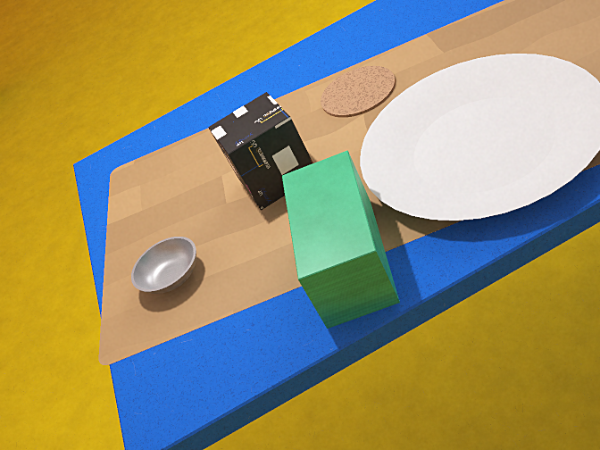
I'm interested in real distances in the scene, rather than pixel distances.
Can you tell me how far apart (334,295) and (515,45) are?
1.439 ft

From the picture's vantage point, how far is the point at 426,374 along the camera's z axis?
1.35m

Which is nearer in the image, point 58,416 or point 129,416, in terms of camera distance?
point 129,416

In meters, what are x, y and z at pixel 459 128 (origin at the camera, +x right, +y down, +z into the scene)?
(0.181, -0.110, 0.831)

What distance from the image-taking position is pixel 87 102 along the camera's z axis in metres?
2.69

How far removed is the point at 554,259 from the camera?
1421 mm

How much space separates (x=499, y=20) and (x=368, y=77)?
0.616ft

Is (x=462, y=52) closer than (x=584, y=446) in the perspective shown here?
Yes

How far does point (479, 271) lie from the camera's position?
68.7cm

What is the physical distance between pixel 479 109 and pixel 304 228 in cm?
28.1

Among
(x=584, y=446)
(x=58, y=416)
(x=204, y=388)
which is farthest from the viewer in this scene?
(x=58, y=416)

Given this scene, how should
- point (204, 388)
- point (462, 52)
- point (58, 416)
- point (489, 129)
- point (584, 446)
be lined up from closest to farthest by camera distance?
point (204, 388) < point (489, 129) < point (462, 52) < point (584, 446) < point (58, 416)

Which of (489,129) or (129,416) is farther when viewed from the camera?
(489,129)

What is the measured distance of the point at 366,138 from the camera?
85.0 cm

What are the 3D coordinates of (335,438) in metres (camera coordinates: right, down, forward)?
(0.064, 0.386, 1.334)

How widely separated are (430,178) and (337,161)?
0.361ft

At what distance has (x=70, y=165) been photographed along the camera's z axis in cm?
241.4

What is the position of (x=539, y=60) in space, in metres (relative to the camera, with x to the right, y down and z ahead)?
(0.274, -0.189, 0.833)

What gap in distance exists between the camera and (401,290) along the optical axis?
0.70m

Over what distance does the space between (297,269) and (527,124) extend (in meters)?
0.32

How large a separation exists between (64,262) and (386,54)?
1327mm

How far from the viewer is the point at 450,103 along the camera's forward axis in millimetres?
865

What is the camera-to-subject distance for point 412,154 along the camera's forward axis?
830 millimetres
